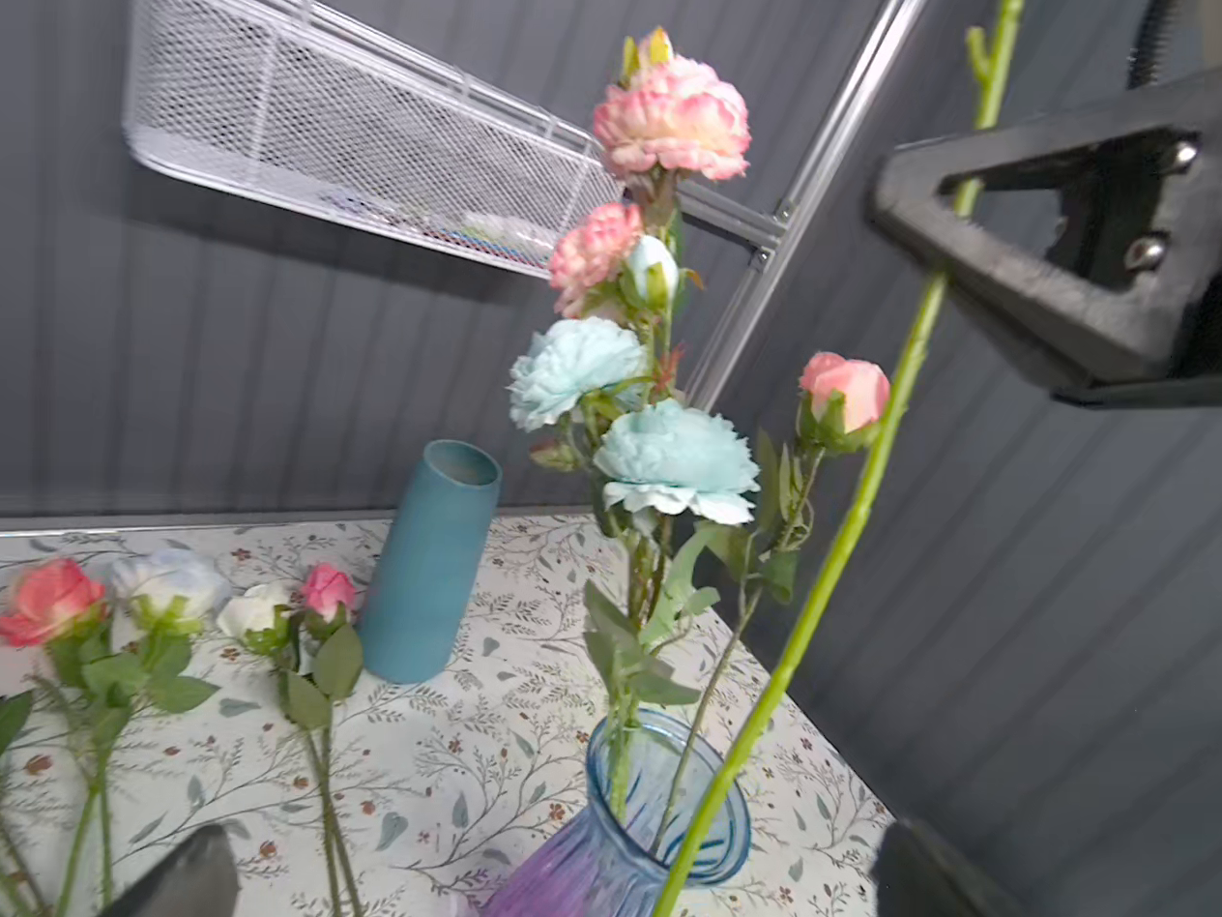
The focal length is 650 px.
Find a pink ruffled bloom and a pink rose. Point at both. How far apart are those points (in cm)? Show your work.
Pink ruffled bloom: pixel (673, 120), depth ≈ 30.6 cm
Pink rose: pixel (54, 592), depth ≈ 50.4 cm
Offset in the image plane ≈ 50.4 cm
Depth offset = 50.4 - 30.6 = 19.8 cm
Total distance = √(offset in the image plane² + depth offset²) = √(50.4² + 19.8²) = 54.1 cm
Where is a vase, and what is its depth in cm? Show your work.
Pixel: (428, 564)
Edge pixels: (391, 681), (466, 443)
Apparent size = √((466 - 391)² + (681 - 443)²) = 250 px
Actual size ≈ 22.2 cm
Distance = focal length · actual size / apparent size = 650 · 22.2 / 250 = 57.7 cm
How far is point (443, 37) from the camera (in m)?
0.575
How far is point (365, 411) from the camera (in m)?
0.761
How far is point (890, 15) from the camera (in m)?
0.792
